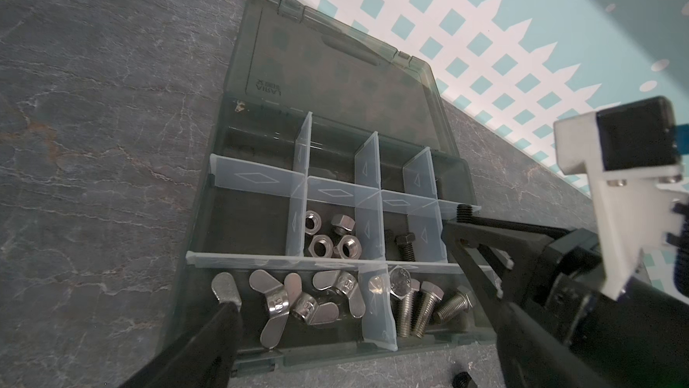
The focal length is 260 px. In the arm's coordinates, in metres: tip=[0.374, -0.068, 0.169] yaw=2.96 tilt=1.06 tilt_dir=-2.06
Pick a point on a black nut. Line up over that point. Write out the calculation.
Black nut: at (465, 386)
Where the gripper would land: (274, 324)
Error right in the picture ≈ 0.193 m
Error up in the picture ≈ -0.051 m
Picture right, in the arm's axes = (cos(yaw), sin(yaw)) = (cos(2.96), sin(2.96)) = (-0.984, 0.181)
Picture up, in the arm's axes = (-sin(yaw), cos(yaw)) = (-0.181, -0.984)
Move = error right × picture right + error up × picture up = 0.193 × (-0.984, 0.181) + (-0.051) × (-0.181, -0.984) = (-0.181, 0.085) m
New position = tip + move = (0.374, -0.068) + (-0.181, 0.085) = (0.193, 0.017) m
Distance to move = √((-0.181)² + 0.085²) = 0.200 m
Lined up already (within 0.02 m)? 0.200 ≥ 0.02, so no
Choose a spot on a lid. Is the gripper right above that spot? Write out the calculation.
Lid: at (307, 64)
Where the gripper would land: (274, 324)
Error right in the picture ≈ -0.003 m
Error up in the picture ≈ 0.278 m
Picture right, in the arm's axes = (cos(yaw), sin(yaw)) = (cos(2.96), sin(2.96)) = (-0.984, 0.181)
Picture up, in the arm's axes = (-sin(yaw), cos(yaw)) = (-0.181, -0.984)
Move = error right × picture right + error up × picture up = -0.003 × (-0.984, 0.181) + 0.278 × (-0.181, -0.984) = (-0.047, -0.274) m
New position = tip + move = (0.374, -0.068) + (-0.047, -0.274) = (0.327, -0.342) m
Distance to move = √((-0.047)² + (-0.274)²) = 0.278 m
Lined up (within 0.02 m)? 0.278 ≥ 0.02, so no
